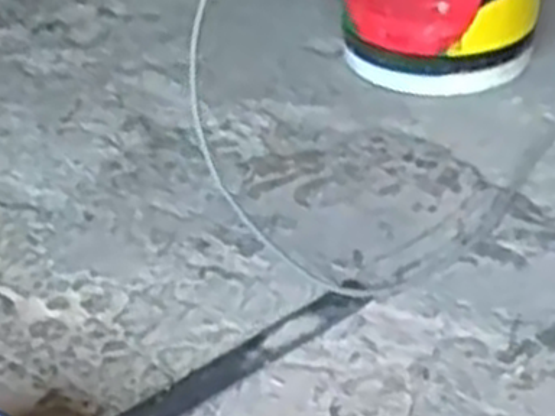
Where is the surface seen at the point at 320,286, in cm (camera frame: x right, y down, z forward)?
(4.4, 8.2, 118.7)

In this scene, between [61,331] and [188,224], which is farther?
[188,224]

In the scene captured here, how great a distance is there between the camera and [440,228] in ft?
4.131

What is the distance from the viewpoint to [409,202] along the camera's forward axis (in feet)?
4.301

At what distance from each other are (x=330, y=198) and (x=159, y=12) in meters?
0.696

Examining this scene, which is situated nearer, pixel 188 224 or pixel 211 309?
pixel 211 309

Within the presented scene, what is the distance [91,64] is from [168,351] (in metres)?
0.653

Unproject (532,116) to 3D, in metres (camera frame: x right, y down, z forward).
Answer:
(0.329, -0.119, 1.462)

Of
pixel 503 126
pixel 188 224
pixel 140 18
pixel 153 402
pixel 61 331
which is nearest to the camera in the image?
pixel 153 402

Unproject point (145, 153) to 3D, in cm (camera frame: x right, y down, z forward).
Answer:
(-16.9, -7.0, 144.9)

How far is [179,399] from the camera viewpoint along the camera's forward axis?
1057mm

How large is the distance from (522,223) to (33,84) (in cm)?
73.5

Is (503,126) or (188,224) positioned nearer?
(188,224)

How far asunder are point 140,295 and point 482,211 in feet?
1.299

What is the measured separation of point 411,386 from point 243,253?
0.892ft

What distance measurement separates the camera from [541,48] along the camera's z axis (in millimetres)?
1610

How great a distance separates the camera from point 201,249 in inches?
49.39

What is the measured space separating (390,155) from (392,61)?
0.193 metres

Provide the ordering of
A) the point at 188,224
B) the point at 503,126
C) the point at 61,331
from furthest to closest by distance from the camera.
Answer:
the point at 503,126 → the point at 188,224 → the point at 61,331

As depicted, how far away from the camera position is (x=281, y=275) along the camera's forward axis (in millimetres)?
1208

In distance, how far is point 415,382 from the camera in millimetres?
1060

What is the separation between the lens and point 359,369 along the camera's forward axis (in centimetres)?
108.0

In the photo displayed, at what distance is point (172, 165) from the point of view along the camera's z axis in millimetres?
1426
